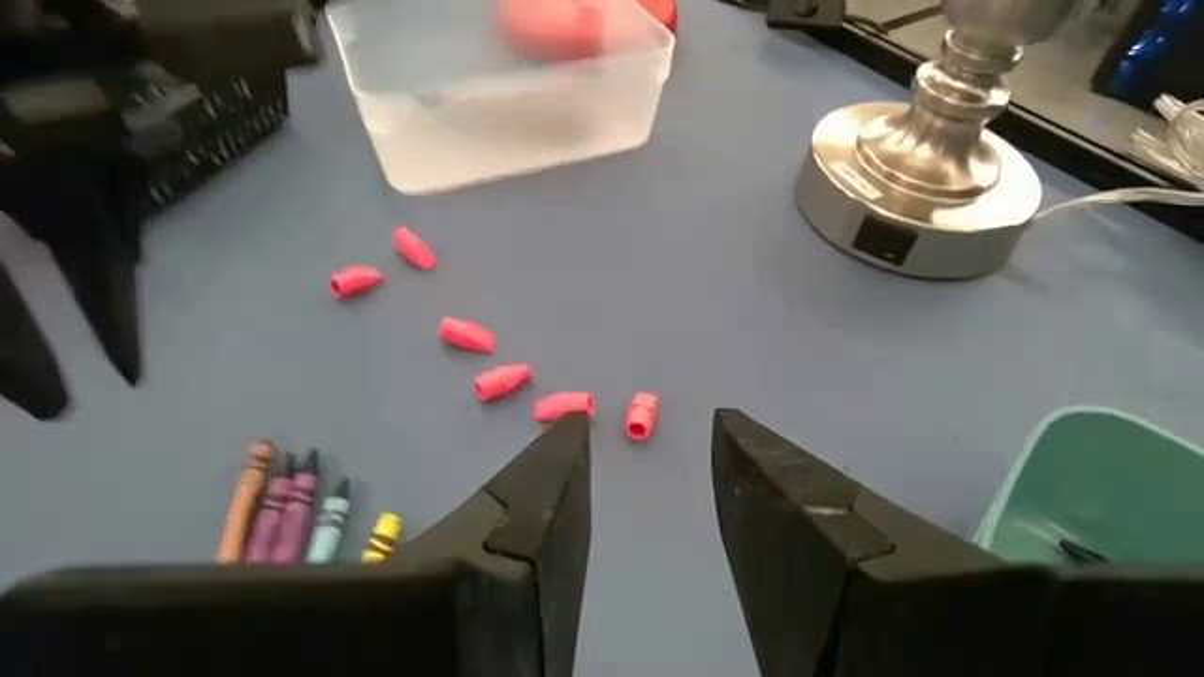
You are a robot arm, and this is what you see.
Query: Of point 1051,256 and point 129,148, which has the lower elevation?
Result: point 1051,256
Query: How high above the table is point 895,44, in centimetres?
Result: 1.7 cm
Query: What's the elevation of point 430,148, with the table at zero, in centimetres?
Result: 3.2 cm
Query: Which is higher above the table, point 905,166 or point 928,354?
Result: point 905,166
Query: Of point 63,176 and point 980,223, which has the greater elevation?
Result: point 63,176
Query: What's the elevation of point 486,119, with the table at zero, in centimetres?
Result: 4.3 cm
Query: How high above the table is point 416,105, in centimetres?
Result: 5.8 cm
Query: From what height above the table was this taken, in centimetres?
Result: 22.2 cm
